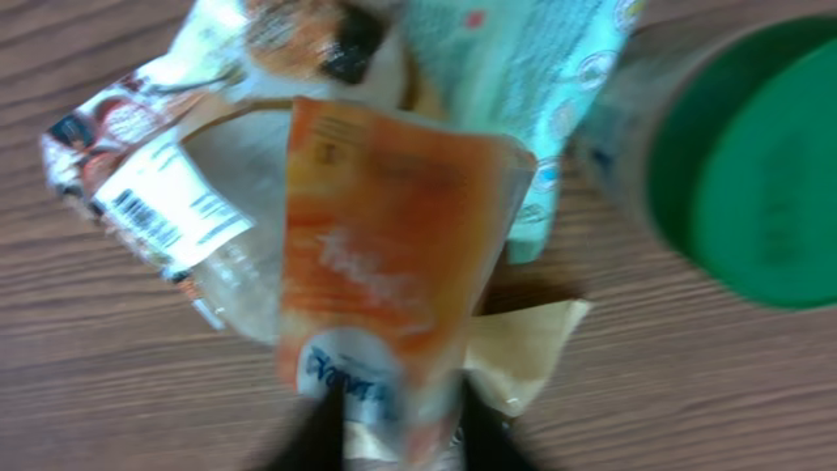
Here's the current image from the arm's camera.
For this frame, decide whether the end effector is aligned with the flat orange foil pouch located at (x=391, y=249) to within 10 millimetres.
no
Still short of the pale teal printed packet located at (x=556, y=90) after the jaws advance 27 millimetres straight ahead?
yes
For this frame, decide whether the end effector is aligned with the round green cap located at (x=746, y=156) to within 40 millimetres.
no
is the white barcode label located at (x=156, y=208) on the gripper's right side
no
If I want the fingers aimed exactly at the pale teal printed packet located at (x=556, y=90), how do I shift them without going forward? I need it in millimeters. A rough figure will do.
43 millimetres to the right, 57 millimetres up
From the tips of the fingers, how far is it to the tan paper pouch located at (x=531, y=347)? I need it in millimeters. A rough figure will do.
132 millimetres
In this picture, how far from the camera is the flat orange foil pouch located at (x=391, y=249)? I need it in millimeters. A rough figure will do.
85 millimetres
